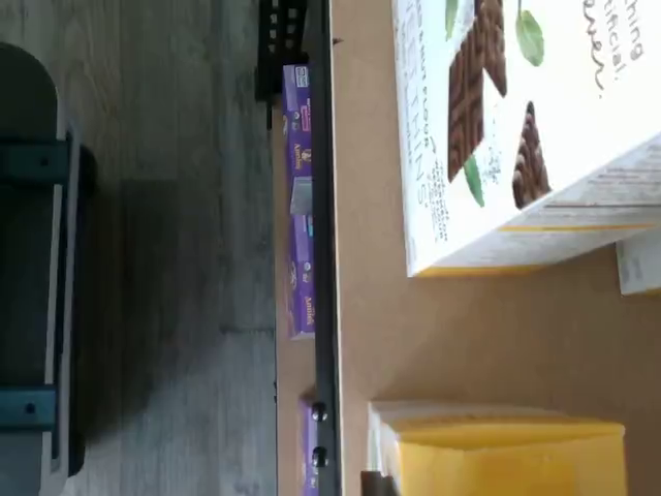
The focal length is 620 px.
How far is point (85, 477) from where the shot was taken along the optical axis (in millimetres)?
897

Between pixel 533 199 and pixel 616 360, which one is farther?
pixel 616 360

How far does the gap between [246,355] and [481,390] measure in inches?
29.12

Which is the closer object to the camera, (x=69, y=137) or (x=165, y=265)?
(x=69, y=137)

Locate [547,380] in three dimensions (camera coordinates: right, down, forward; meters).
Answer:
(0.086, 0.050, 0.258)

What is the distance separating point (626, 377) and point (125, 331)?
2.665 feet

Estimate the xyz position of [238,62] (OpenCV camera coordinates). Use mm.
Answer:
(-169, -328, 1044)

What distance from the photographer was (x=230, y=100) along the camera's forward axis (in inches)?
40.56

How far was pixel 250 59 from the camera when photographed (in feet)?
3.44

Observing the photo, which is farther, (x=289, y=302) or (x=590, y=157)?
(x=289, y=302)

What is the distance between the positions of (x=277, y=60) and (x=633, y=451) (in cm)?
75.6

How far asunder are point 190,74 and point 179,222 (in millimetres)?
250

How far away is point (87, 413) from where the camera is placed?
2.995 ft

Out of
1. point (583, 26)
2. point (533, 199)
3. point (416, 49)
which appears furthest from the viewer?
point (416, 49)

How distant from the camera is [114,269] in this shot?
95.5 cm

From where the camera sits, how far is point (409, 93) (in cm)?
24.1

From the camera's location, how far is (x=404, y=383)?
25.1 cm

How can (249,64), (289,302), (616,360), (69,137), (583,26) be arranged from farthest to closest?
1. (249,64)
2. (289,302)
3. (69,137)
4. (616,360)
5. (583,26)

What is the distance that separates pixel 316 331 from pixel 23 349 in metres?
0.43

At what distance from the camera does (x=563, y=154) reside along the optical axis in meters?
0.13

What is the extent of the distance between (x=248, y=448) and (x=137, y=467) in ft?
0.52

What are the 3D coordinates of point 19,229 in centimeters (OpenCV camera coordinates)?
(-32.1, -2.9, 62.8)

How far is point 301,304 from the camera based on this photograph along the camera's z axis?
0.71m
